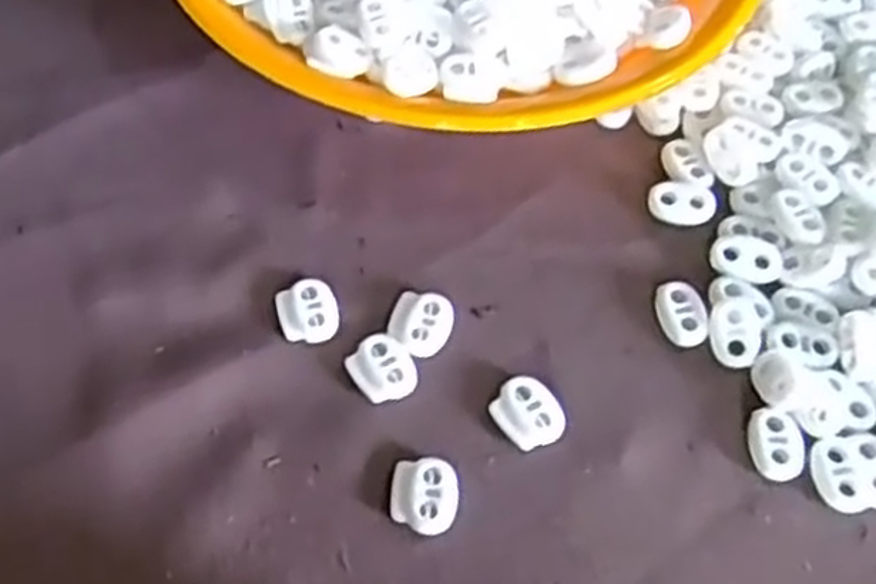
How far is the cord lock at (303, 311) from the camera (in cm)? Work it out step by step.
Edge pixels: (308, 277), (308, 345)
Actual size ≈ 2.2 cm
Apparent size = 345 - 277 = 68 px
Focal length ≈ 1030 px
Depth = focal length * actual size / apparent size = 1030 * 2.2 / 68 = 33.3 cm
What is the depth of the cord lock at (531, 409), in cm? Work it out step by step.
Edge pixels: (504, 381), (555, 442)
Actual size ≈ 2.4 cm
Apparent size = sqrt((555 - 504)^2 + (442 - 381)^2) = 80 px
Depth = focal length * actual size / apparent size = 1030 * 2.4 / 80 = 30.9 cm
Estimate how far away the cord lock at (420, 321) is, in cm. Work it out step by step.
Edge pixels: (420, 292), (420, 359)
Actual size ≈ 2.2 cm
Apparent size = 359 - 292 = 67 px
Depth = focal length * actual size / apparent size = 1030 * 2.2 / 67 = 33.8 cm
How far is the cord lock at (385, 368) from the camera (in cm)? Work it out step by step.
Edge pixels: (361, 341), (403, 399)
Actual size ≈ 2.3 cm
Apparent size = sqrt((403 - 361)^2 + (399 - 341)^2) = 72 px
Depth = focal length * actual size / apparent size = 1030 * 2.3 / 72 = 32.9 cm
